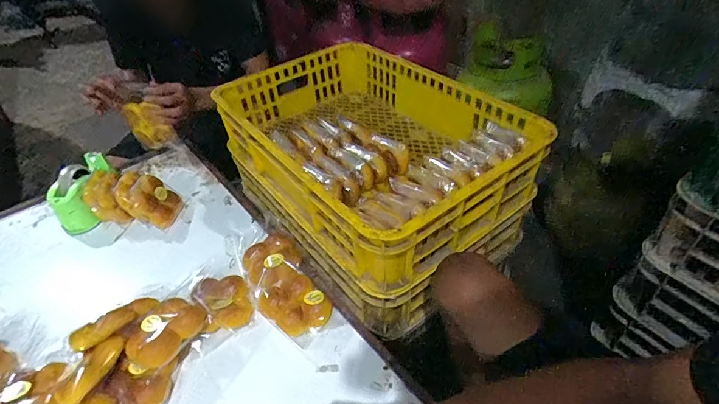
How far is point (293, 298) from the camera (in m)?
0.721
